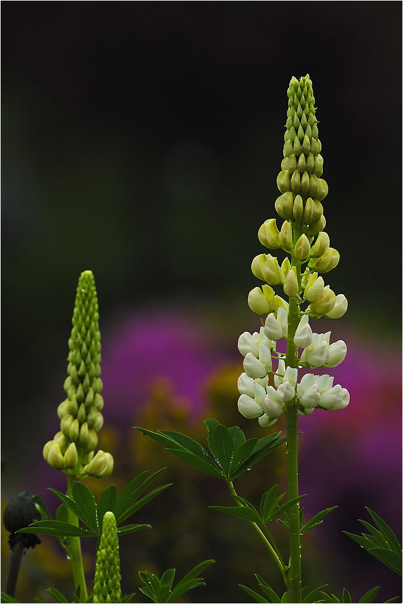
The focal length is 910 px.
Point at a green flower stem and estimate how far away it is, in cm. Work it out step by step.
Pixel: (292, 445)
Edges: (295, 232), (295, 599)
Span in pixels = 599 - 232 = 367 px
Real span ~ 21.2 cm
Distance from the camera = focal length * real span / span in pixels = 910 * 21.2 / 367 = 52.6 cm
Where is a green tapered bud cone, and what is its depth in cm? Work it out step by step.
Pixel: (107, 563)
Edges: (106, 601), (109, 512)
Span in pixels = sqrt((109 - 106)**2 + (601 - 512)**2) = 89 px
Real span ~ 4.6 cm
Distance from the camera = focal length * real span / span in pixels = 910 * 4.6 / 89 = 47.0 cm
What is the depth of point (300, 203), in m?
0.537
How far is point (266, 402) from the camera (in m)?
0.521
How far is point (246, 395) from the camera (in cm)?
54.0
